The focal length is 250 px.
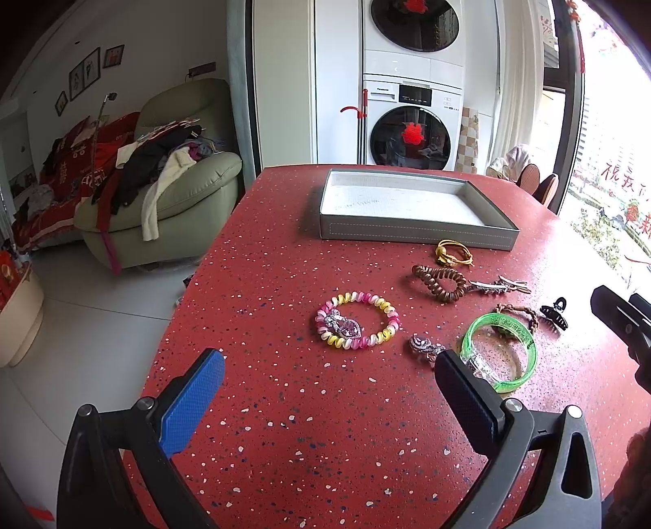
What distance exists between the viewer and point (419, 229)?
294mm

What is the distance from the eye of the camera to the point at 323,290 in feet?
0.816

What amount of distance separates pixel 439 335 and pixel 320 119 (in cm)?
141.5

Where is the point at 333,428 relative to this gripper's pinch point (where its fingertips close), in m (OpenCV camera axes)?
(0.004, 0.066, 0.016)

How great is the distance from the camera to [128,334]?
0.853m

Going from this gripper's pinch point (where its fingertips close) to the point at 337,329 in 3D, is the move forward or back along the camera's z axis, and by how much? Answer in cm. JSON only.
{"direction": "forward", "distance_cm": 7.2}

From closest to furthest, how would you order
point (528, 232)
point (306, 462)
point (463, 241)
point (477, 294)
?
point (306, 462)
point (477, 294)
point (463, 241)
point (528, 232)

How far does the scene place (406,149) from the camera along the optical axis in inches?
50.10

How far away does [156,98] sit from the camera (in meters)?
1.059

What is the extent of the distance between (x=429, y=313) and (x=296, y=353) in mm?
128

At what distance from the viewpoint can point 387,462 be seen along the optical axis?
0.125 meters

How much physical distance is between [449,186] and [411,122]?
102.2 cm

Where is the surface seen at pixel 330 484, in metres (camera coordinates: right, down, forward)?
(0.001, 0.127, 0.116)

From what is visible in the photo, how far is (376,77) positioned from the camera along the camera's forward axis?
3.342ft

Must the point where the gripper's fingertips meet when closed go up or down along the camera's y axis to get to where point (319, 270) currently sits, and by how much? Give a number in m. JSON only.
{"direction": "up", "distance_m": 0.043}

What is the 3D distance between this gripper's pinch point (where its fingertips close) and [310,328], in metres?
0.085

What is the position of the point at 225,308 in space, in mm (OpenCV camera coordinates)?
(-102, 30, 235)

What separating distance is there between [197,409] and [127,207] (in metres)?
1.178

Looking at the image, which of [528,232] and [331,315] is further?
[528,232]

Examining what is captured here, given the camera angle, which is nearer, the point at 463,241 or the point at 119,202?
the point at 463,241

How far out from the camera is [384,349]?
19.4cm

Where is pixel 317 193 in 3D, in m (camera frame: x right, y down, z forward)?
(-0.020, -0.157, 0.448)

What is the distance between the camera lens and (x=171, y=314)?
939mm

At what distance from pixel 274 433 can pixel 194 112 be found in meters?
1.671

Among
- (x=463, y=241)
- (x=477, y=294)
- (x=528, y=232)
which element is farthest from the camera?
(x=528, y=232)

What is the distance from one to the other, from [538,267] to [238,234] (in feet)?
1.468

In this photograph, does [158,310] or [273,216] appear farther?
[158,310]
